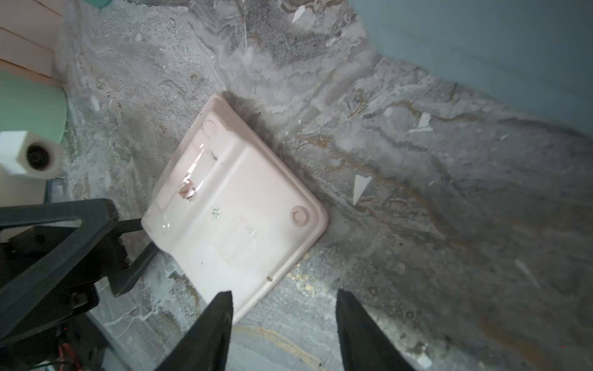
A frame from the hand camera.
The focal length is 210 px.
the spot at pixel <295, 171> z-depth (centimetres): 15.8
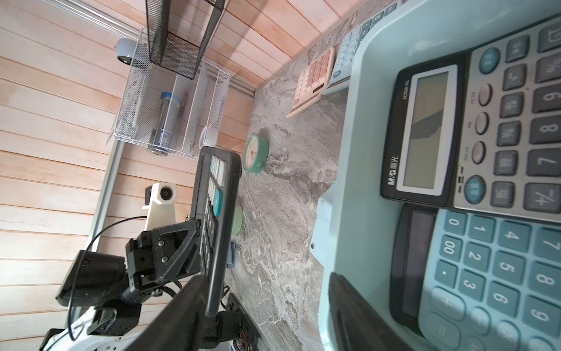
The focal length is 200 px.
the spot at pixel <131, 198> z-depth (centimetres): 69.0
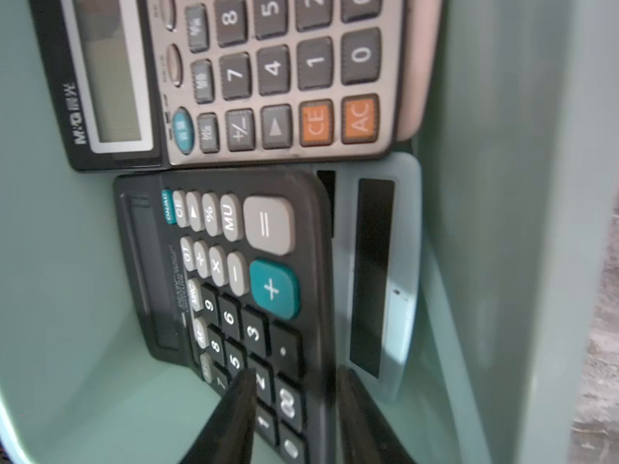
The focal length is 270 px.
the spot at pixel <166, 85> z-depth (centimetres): 12.5
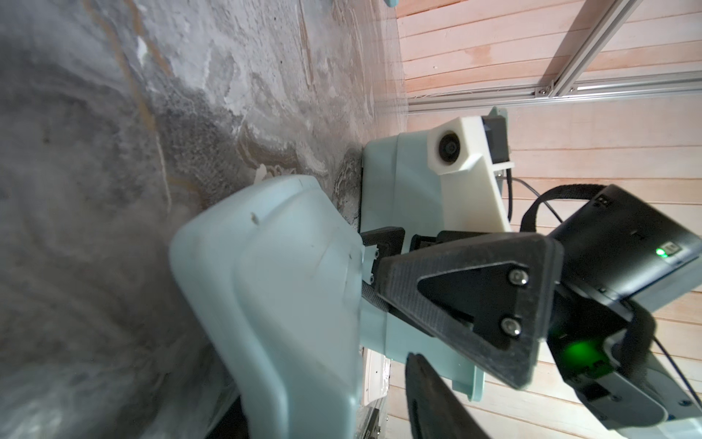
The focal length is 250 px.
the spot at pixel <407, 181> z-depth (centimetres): 25.5
